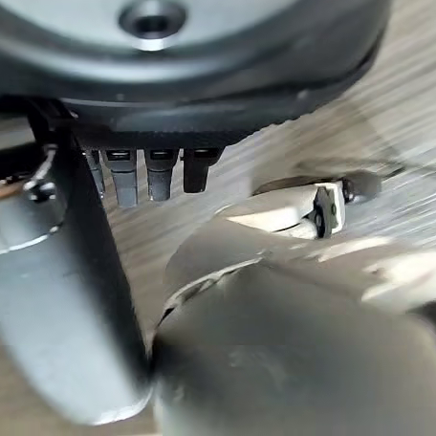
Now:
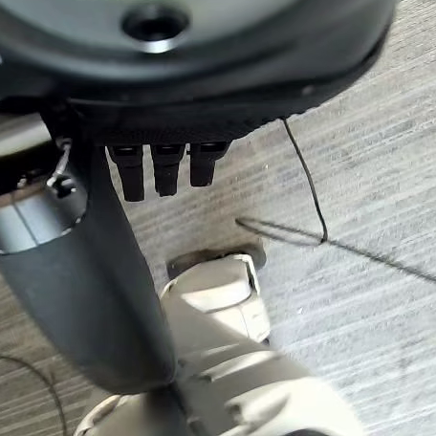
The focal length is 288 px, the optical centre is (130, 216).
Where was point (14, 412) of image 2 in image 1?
hidden
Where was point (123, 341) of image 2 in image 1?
on the gripper
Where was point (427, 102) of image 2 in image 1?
out of view
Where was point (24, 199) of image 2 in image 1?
moved
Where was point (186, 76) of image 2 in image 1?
on the gripper
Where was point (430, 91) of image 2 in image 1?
out of view
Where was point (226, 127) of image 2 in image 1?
on the gripper
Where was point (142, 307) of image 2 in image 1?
on the gripper
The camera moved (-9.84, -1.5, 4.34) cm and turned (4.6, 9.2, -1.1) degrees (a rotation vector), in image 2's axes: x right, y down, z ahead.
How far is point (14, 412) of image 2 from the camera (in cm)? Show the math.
Same point in image 1: hidden, so can't triangulate
Depth by eye ≈ 74.7 cm
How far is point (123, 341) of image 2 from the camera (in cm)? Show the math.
Same point in image 1: it moves with the camera, so can't triangulate
Depth by eye ≈ 8.7 cm
